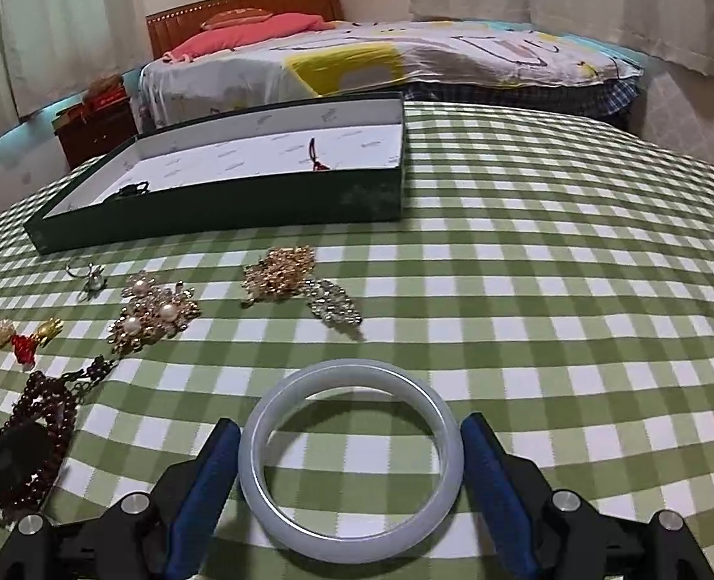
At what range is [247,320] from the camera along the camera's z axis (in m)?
0.178

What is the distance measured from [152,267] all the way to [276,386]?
0.151m

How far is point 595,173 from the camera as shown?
0.933 ft

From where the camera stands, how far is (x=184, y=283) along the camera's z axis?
0.207m

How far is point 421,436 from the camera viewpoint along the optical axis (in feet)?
0.411

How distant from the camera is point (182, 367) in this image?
15.9cm

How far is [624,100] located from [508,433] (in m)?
1.470

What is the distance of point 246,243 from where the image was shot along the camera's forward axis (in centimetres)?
23.1

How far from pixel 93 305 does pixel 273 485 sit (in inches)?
6.79

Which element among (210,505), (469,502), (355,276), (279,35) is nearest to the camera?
(210,505)

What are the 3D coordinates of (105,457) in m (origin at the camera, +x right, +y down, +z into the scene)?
(-0.102, 0.065, 0.124)

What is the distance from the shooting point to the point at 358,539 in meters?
0.088

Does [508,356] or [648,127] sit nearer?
[508,356]

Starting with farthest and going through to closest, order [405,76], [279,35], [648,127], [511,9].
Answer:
[279,35] → [511,9] → [648,127] → [405,76]

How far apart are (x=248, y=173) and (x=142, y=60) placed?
7.617ft

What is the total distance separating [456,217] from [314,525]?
189 mm

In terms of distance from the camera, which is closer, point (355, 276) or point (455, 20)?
point (355, 276)

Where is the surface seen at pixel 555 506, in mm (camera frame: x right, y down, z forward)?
(43, 45, 66)

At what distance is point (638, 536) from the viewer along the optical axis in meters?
0.057

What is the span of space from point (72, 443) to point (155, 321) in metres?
0.072

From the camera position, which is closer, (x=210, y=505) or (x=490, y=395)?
(x=210, y=505)

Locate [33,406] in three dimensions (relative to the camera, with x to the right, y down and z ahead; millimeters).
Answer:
(-160, 53, 138)

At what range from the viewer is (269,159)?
0.339 metres
